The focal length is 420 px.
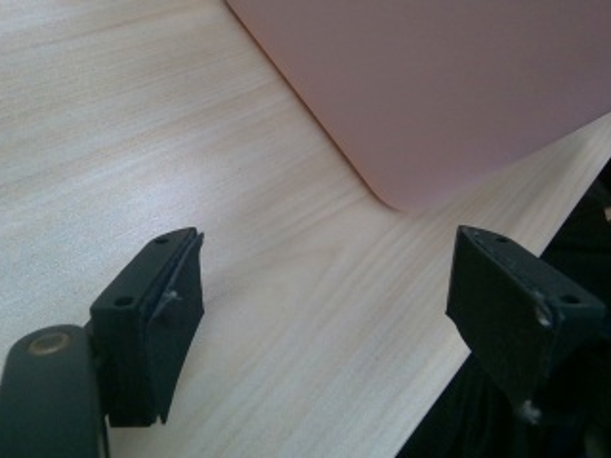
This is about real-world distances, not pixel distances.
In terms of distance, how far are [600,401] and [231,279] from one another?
0.11 meters

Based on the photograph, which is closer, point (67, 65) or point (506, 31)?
point (506, 31)

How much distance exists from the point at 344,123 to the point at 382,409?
12.1 centimetres

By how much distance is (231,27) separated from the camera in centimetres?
19.5

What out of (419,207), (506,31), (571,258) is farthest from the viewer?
(571,258)

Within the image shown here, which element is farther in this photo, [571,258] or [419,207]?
[571,258]

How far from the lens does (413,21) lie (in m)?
0.14

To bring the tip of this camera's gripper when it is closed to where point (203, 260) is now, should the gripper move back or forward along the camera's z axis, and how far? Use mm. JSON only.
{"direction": "forward", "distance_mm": 36}

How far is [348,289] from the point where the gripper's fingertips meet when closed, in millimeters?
64

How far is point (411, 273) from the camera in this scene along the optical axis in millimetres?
192

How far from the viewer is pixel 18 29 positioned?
0.482 feet

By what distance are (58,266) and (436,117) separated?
0.14m

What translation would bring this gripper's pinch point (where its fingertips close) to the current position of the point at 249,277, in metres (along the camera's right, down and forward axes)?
(-0.026, 0.011, 0.042)

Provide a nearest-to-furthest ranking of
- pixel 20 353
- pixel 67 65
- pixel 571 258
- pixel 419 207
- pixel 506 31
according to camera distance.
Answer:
pixel 20 353
pixel 506 31
pixel 67 65
pixel 419 207
pixel 571 258

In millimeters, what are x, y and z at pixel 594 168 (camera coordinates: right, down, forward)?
(199, -41, 292)

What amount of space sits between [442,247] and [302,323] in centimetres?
8.8

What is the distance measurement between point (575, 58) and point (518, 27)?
0.060 ft

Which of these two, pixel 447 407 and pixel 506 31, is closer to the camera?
pixel 506 31

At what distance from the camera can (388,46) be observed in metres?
0.15

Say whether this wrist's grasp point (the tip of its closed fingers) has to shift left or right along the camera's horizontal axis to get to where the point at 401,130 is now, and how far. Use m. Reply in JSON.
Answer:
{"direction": "right", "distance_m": 0.035}

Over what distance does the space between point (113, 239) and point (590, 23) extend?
15.6 centimetres

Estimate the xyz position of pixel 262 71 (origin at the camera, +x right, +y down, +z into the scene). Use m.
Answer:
(-0.020, -0.074, 0.194)

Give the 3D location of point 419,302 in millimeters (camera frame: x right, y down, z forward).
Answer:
(51, 33, 189)

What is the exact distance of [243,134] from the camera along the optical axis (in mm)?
177

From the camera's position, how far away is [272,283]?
0.522 ft

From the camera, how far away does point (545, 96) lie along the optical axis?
13.2 centimetres

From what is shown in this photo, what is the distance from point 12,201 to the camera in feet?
0.42
